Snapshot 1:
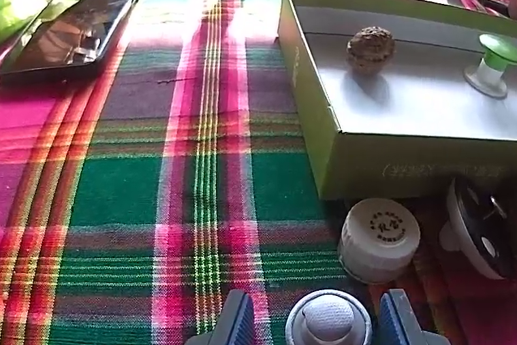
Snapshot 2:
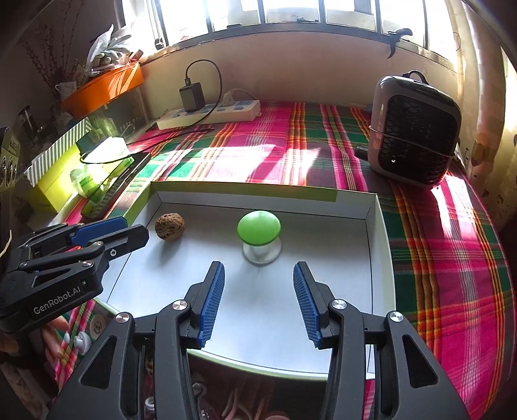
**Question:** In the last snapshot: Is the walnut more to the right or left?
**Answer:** Left

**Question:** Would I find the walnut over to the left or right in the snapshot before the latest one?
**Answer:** Right

